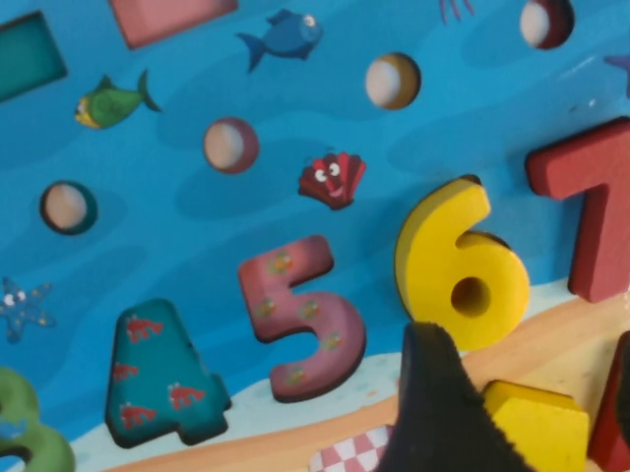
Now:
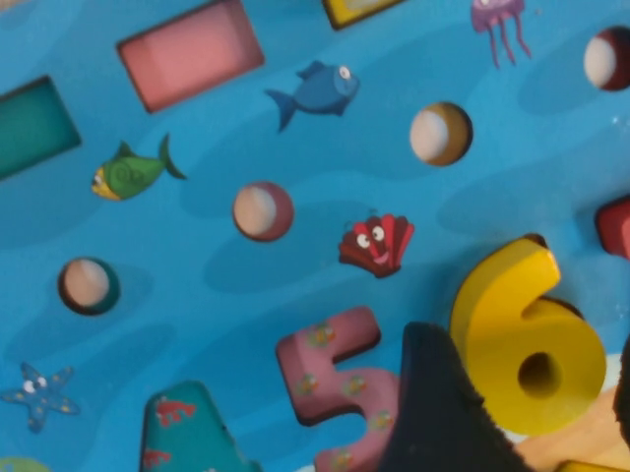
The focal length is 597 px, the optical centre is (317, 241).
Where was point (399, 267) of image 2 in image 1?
[351, 201]
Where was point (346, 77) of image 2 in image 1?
[311, 25]
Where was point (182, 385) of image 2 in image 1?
[152, 304]
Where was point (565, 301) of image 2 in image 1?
[495, 234]
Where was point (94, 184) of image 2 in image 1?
[77, 113]
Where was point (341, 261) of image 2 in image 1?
[300, 193]
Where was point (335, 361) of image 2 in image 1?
[291, 285]
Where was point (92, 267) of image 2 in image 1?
[71, 191]
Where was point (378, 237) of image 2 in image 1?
[334, 173]
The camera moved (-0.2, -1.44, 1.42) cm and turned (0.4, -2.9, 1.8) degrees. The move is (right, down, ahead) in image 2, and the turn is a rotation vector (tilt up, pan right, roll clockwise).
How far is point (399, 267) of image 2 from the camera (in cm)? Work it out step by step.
Match in image 1: (351, 201)
Lens distortion: small
With the camera's turn undone = (351, 201) rotated by (-0.4, 2.9, -1.8) degrees = (380, 204)
Shift in y = 204 − 267 = -63 px
Pixels from centre = 204 − 241 = -37 px
Depth = (focal length × move down − pixels from centre × move ahead) ÷ shift = (597 × (-1.44) − (-37) × 1.42) ÷ (-63) = (-859.68 − (-52.54)) ÷ (-63) = -807.14 ÷ (-63) = 12.8 cm
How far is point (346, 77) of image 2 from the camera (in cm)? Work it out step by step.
Match in image 1: (311, 25)
Lens distortion: small
With the camera's turn undone = (311, 25) rotated by (-0.4, 2.9, -1.8) degrees = (334, 29)
Shift in y = 29 − 77 = -48 px
Pixels from centre = 29 − 241 = -212 px
Depth = (focal length × move down − pixels from centre × move ahead) ÷ shift = (597 × (-1.44) − (-212) × 1.42) ÷ (-48) = (-859.68 − (-301.04)) ÷ (-48) = -558.64 ÷ (-48) = 11.6 cm
